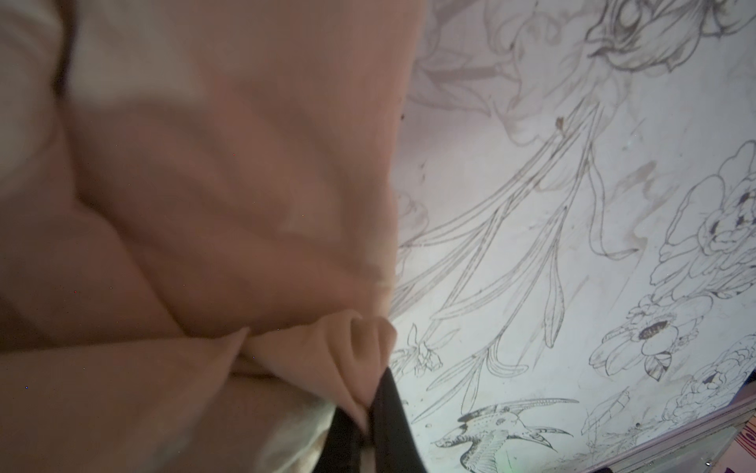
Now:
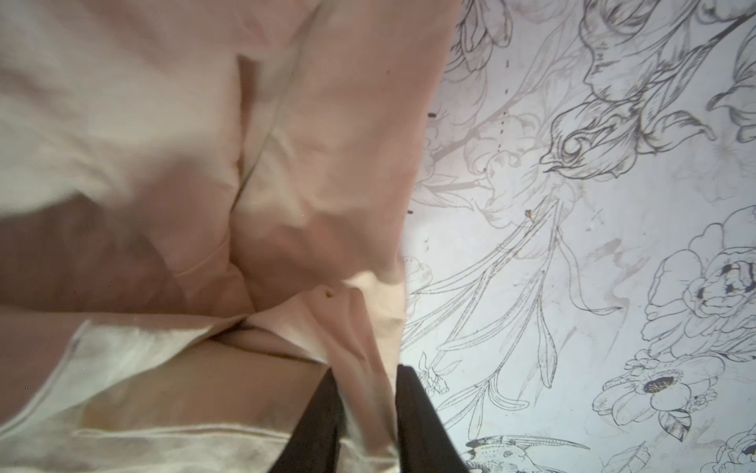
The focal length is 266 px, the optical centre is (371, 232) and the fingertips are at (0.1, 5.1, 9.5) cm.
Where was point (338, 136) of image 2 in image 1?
out of view
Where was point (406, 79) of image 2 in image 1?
out of view
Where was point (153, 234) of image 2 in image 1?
out of view
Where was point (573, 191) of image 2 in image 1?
[617, 90]
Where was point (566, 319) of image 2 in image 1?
[580, 268]
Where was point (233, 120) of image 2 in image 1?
out of view
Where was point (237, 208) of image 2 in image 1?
[69, 86]
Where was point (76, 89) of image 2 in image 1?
out of view
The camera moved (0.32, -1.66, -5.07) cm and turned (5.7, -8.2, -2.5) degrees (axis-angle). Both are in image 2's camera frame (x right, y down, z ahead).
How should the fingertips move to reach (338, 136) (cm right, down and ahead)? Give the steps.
Match in image 1: out of view, so can't triangulate
Estimated depth: about 11.3 cm
Right of the camera: about -1.4 cm
Down from the camera: about -3.8 cm
From the fingertips = (right, down, depth) - fingertips = (-1.4, -3.8, 11.3) - (0.1, 5.1, 9.5) = (-1.5, -8.9, 1.8) cm
Is that point where the fingertips would close? no
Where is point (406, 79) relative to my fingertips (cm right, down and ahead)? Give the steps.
Match in image 1: out of view, so can't triangulate
Estimated depth: about 10.9 cm
Right of the camera: about 1.4 cm
Down from the camera: about -5.8 cm
From the fingertips = (right, down, depth) - fingertips = (1.4, -5.8, 10.9) - (0.1, 5.1, 9.5) = (1.3, -10.9, 1.4) cm
Is that point where the fingertips would close? no
